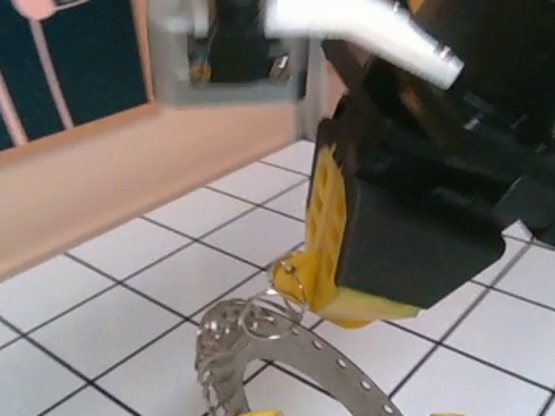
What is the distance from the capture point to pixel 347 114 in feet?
0.652

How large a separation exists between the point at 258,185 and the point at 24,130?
0.278m

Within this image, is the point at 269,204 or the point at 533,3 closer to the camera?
the point at 533,3

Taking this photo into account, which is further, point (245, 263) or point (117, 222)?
point (117, 222)

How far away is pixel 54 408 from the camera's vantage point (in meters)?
0.485

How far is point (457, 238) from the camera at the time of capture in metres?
0.192

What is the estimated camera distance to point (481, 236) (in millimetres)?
198

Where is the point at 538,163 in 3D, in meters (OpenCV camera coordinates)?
(0.065, -0.011, 0.150)

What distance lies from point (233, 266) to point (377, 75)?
1.563 ft

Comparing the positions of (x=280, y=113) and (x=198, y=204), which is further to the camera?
(x=280, y=113)

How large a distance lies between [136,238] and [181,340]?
0.652ft

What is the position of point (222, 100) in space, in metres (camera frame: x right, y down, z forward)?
(-0.013, -0.027, 0.158)

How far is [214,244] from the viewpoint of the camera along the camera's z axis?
0.688m

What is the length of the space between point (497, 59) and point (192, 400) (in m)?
0.386

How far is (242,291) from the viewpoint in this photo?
23.75 inches

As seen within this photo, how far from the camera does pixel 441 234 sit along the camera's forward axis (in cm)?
19.0

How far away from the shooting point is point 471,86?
6.64 inches

